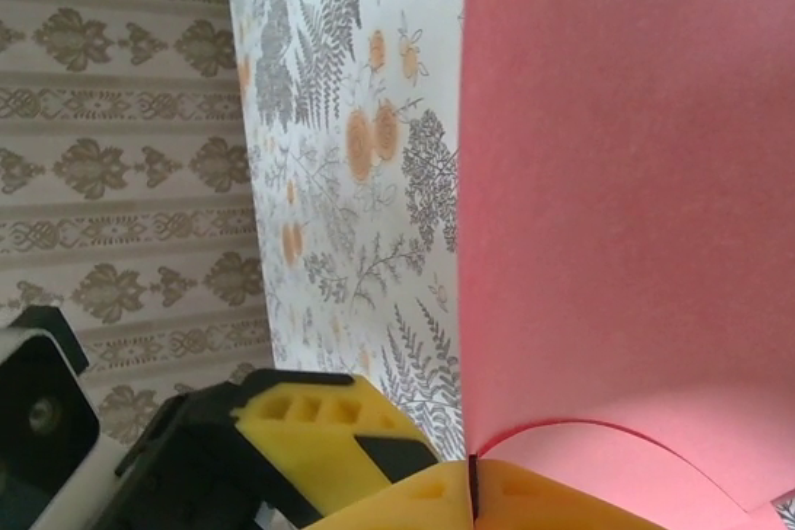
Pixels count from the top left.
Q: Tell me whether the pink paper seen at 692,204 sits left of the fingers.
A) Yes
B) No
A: B
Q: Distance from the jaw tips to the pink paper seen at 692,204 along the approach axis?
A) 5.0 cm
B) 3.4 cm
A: A
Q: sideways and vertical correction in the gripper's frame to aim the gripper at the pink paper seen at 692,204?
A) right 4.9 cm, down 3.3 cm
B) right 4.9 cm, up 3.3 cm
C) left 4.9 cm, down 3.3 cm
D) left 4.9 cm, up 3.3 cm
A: B
